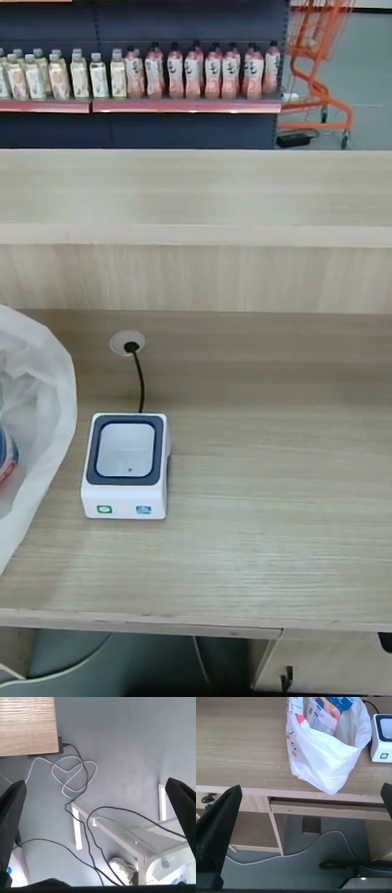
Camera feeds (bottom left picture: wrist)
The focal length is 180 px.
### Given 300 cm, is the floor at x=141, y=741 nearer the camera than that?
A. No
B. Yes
B. Yes

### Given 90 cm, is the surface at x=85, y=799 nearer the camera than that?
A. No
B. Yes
A. No

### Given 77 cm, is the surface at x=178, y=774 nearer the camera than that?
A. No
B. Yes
A. No

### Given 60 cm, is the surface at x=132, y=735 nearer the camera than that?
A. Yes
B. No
B. No

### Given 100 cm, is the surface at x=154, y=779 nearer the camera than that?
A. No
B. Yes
A. No

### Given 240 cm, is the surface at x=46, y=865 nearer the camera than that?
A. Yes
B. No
A. Yes

